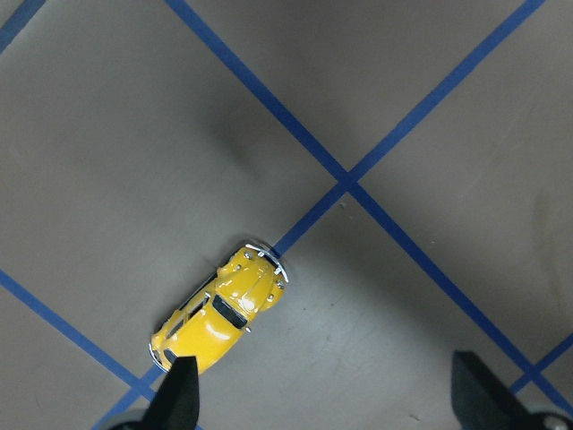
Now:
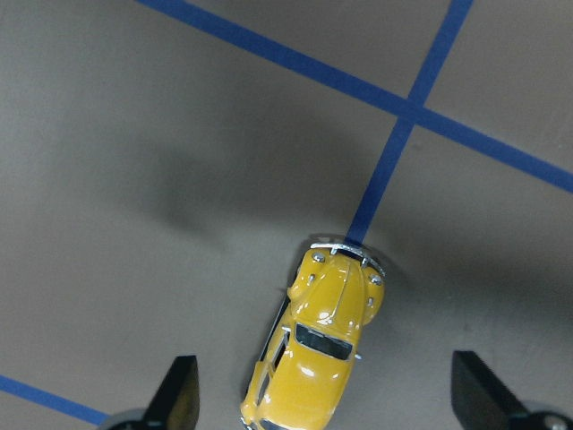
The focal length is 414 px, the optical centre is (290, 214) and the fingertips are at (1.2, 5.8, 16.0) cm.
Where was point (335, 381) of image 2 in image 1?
[226, 341]
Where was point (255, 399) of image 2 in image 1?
[166, 334]
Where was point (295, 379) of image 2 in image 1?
[200, 330]
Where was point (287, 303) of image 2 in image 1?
[214, 277]
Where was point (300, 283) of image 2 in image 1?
[229, 267]
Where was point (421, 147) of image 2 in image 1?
[345, 207]
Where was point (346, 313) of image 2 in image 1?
[252, 299]
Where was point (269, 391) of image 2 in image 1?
[178, 332]
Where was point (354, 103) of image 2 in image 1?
[313, 161]
